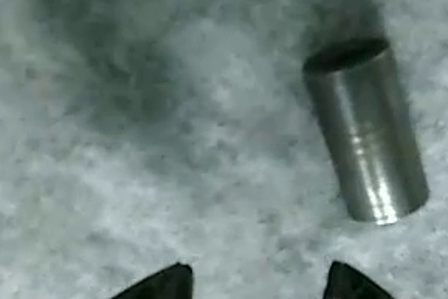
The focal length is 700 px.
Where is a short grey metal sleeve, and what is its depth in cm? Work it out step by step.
Position in the image: (366, 132)
Endpoints: (340, 42), (399, 219)
Apparent span = sqrt((399 - 340)^2 + (219 - 42)^2) = 187 px
True span: about 3.7 cm
Distance = focal length * true span / apparent span = 700 * 3.7 / 187 = 13.9 cm
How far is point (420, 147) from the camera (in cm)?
15.2
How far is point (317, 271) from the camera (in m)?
0.154
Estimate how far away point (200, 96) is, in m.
0.139
